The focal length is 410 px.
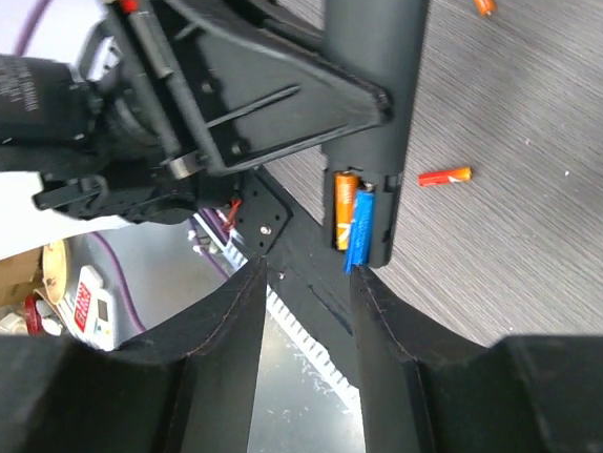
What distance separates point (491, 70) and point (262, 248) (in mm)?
284

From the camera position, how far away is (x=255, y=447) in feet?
1.72

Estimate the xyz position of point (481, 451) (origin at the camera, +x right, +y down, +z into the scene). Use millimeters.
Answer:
(19, 24, 43)

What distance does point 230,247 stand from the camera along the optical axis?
50.1 cm

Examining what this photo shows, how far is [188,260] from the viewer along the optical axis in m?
0.56

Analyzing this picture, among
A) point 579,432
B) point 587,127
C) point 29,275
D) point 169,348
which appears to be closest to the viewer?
point 579,432

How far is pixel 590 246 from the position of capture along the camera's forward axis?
0.898ft

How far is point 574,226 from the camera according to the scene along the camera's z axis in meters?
0.28

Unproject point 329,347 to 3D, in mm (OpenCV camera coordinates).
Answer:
(29, 125, 427)

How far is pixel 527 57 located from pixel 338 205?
0.20 metres

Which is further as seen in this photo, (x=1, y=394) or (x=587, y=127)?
(x=587, y=127)

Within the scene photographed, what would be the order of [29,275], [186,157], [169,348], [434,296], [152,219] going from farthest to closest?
[29,275]
[152,219]
[434,296]
[186,157]
[169,348]

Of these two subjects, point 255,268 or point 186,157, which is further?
point 186,157

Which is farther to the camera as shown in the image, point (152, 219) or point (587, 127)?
point (152, 219)

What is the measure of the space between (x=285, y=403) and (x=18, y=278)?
0.69 m

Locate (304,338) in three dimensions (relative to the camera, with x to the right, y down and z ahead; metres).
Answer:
(0.003, 0.122, 0.448)

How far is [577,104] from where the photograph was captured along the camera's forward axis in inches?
10.51

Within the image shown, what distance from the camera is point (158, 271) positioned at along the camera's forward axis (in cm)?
60.6

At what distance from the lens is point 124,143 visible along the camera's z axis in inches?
9.67

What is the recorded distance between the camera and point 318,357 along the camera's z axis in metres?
0.44

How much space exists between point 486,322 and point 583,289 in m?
0.07

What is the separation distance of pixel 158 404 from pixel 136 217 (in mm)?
342
